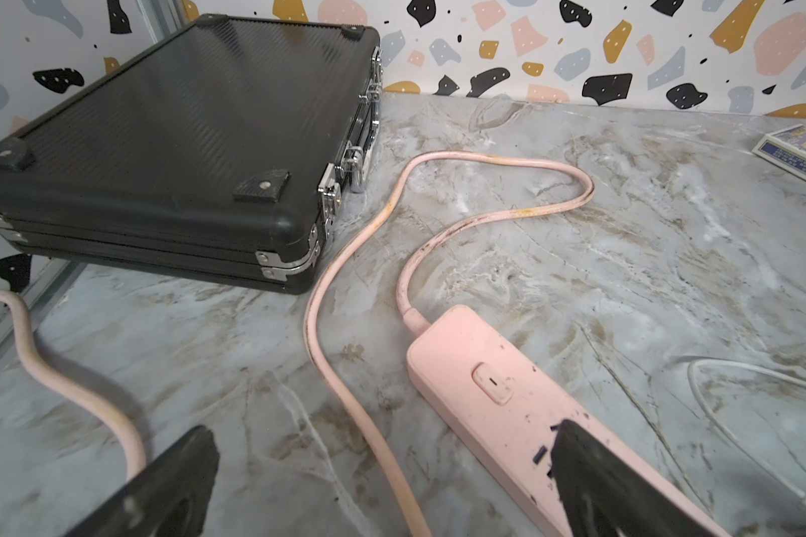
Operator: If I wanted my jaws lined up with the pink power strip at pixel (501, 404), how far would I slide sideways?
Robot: right 0.05 m
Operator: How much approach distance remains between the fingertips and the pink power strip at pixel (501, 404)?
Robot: approx. 0.04 m
